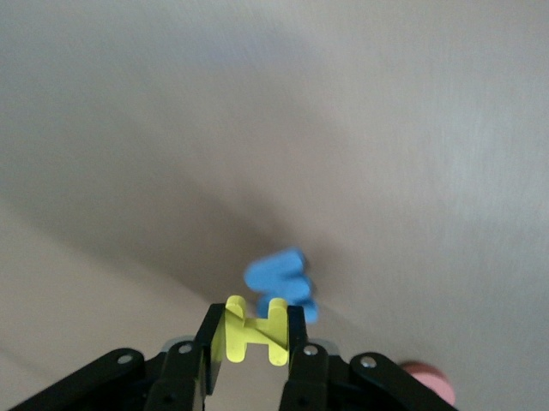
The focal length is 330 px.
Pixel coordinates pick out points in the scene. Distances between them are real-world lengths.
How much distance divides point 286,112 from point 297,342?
3.86 inches

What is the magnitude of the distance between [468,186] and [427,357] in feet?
0.305

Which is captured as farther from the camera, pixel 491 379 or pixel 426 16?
pixel 491 379

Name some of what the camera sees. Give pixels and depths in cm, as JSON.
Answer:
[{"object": "yellow letter", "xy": [250, 331], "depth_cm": 14.9}, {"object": "blue letter", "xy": [283, 282], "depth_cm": 16.9}]

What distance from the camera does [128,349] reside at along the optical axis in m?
0.113

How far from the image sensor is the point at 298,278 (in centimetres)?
16.9

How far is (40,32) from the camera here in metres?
0.158

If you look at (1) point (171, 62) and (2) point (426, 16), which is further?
(1) point (171, 62)

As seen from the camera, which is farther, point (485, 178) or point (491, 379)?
point (491, 379)

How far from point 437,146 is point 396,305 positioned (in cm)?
8.1

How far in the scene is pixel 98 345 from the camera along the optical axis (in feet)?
0.685

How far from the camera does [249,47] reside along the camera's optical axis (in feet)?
0.478

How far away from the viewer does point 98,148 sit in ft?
0.559

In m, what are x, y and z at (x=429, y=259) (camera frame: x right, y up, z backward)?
(0.073, -0.024, -0.160)

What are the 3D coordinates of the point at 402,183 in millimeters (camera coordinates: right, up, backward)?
(57, 12, -152)

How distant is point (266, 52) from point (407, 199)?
0.300ft

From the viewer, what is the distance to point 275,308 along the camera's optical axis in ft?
0.487

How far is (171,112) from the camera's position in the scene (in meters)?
0.159
